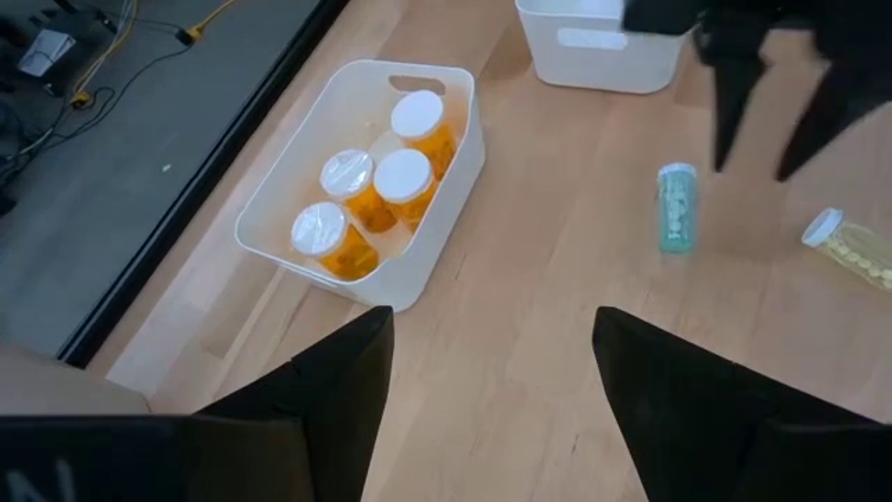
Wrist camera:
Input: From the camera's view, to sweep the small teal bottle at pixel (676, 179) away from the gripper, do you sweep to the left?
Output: No.
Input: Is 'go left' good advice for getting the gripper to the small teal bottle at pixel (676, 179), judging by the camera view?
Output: No.
